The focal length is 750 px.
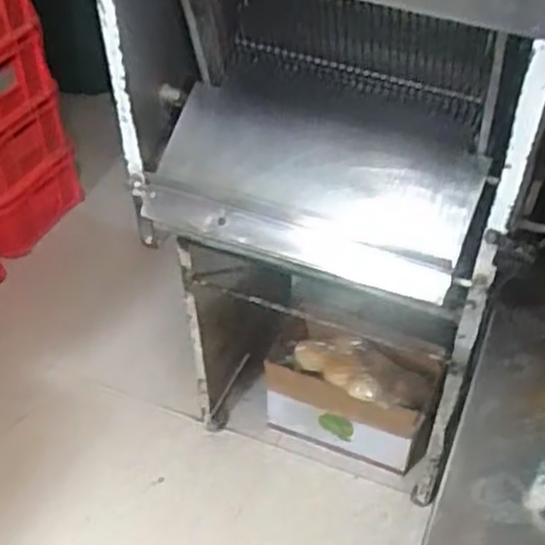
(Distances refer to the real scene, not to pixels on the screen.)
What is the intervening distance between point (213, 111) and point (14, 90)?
3.202 feet

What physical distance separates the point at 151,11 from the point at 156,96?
113 mm

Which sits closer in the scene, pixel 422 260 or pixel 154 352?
pixel 422 260

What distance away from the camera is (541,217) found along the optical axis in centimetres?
100.6

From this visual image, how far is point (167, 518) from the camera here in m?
1.538

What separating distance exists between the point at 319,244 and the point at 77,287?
113.8 centimetres

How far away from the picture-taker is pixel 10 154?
1923 millimetres

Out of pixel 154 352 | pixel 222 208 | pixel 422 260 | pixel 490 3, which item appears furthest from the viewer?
pixel 154 352

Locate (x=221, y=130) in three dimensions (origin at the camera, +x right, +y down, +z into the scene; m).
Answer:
(-0.070, -0.198, 1.122)

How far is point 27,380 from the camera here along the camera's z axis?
179.1 centimetres

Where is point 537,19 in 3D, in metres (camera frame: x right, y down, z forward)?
(0.246, -0.230, 0.720)

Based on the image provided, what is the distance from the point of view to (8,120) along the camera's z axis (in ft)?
6.193

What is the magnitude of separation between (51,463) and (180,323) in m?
0.458

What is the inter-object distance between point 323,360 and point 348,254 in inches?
20.54

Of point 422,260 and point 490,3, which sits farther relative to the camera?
point 422,260

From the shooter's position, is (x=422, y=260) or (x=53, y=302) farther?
(x=53, y=302)

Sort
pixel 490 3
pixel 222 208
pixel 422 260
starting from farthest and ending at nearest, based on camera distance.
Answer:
pixel 222 208
pixel 422 260
pixel 490 3

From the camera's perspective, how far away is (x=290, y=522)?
149.3cm

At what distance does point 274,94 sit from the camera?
3.639ft

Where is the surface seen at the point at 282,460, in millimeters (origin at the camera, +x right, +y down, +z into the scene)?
(22, 413, 1610)

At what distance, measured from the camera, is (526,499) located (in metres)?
0.759

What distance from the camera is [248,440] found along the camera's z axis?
1648mm

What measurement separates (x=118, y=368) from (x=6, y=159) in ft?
1.900
